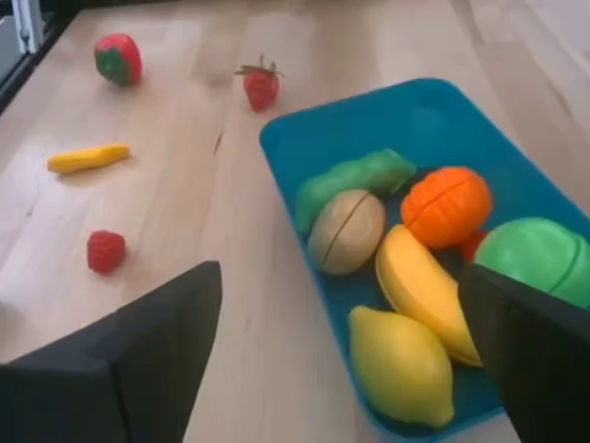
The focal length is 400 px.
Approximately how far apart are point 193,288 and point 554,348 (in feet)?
0.232

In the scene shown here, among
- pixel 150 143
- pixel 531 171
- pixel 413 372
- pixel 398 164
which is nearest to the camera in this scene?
pixel 413 372

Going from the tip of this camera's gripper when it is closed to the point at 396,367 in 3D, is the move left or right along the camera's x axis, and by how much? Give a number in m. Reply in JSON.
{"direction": "right", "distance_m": 0.031}

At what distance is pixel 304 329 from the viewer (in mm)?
235

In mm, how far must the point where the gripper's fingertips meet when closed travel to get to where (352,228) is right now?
118

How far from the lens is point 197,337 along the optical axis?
0.282 feet

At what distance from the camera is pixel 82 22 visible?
1.766 feet

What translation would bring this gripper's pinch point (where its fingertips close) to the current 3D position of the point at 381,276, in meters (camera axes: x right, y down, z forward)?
(0.035, 0.012, 0.114)

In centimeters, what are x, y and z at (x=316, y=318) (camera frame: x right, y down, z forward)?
(1.3, 5.7, 23.9)

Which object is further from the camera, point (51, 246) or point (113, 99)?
point (113, 99)

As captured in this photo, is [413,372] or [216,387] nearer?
[413,372]

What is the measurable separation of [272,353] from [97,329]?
0.566 ft

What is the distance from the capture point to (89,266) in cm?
26.7

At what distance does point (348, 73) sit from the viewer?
0.392 meters

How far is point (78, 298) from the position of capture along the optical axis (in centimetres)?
26.7

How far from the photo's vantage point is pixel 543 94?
13.46 inches

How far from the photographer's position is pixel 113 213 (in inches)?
12.21

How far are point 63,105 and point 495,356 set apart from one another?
0.455 meters

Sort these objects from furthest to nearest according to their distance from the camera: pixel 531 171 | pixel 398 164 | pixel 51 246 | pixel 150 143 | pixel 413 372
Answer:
pixel 150 143, pixel 51 246, pixel 398 164, pixel 531 171, pixel 413 372

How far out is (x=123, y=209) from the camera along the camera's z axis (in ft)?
1.023

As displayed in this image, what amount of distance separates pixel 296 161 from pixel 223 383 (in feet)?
0.463

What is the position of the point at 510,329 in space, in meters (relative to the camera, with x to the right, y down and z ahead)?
(0.047, 0.023, 0.085)

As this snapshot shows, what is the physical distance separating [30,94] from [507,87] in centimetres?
48.2

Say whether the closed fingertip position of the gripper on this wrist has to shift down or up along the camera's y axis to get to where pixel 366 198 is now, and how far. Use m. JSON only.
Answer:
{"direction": "up", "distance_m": 0.032}

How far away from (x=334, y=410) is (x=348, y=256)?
0.263 ft

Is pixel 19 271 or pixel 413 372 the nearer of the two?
pixel 413 372

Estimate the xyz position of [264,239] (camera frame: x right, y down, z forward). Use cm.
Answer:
(-2.1, 1.2, 27.9)
